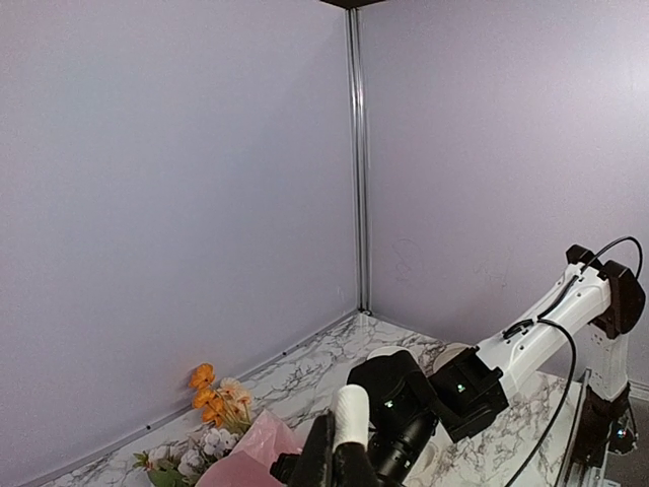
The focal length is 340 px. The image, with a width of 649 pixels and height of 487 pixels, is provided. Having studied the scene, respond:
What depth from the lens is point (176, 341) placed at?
66.7 cm

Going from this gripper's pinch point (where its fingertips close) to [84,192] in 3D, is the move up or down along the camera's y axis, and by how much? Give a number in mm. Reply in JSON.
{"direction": "up", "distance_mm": 155}

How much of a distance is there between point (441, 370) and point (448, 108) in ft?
2.211

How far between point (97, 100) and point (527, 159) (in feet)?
2.930

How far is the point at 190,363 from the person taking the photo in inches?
27.42

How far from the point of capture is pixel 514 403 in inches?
24.65

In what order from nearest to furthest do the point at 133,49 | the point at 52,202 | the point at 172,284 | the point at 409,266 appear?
the point at 52,202 < the point at 133,49 < the point at 172,284 < the point at 409,266

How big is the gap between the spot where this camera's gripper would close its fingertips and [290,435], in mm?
506

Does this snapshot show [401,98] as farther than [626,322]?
Yes

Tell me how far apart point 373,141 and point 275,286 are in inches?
19.84

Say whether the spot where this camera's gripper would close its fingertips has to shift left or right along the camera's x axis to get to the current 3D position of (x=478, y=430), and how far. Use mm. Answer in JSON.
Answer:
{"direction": "right", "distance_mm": 153}

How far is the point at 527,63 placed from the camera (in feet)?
1.992

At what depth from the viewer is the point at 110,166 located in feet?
1.692

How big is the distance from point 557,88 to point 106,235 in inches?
37.95

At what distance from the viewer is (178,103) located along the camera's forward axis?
587mm

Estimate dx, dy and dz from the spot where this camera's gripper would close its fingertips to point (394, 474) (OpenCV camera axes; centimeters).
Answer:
(6.3, 16.8, 19.3)

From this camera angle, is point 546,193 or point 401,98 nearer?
point 546,193

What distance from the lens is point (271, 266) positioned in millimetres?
834

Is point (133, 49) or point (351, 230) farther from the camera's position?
point (351, 230)

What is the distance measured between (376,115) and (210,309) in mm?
693

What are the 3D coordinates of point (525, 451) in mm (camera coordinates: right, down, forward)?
(368, 380, 497)

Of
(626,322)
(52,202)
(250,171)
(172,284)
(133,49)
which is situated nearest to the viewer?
(626,322)

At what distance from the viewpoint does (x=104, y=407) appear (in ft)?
1.797

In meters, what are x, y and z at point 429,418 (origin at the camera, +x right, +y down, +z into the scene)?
(0.104, 0.176, 0.320)

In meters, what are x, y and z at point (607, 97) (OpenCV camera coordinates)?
(0.585, -0.321, 0.508)

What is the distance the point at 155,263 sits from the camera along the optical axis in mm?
614

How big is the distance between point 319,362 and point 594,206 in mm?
763
